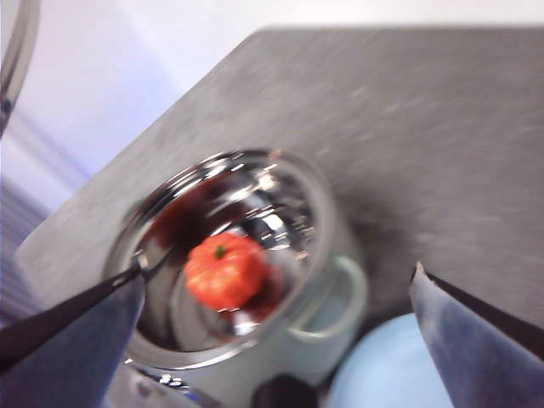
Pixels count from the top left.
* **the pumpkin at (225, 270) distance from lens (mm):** 360
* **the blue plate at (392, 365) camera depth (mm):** 56
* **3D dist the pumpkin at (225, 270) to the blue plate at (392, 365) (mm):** 314
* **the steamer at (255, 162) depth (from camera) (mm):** 414
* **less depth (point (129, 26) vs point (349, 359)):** point (349, 359)
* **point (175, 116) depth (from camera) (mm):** 837
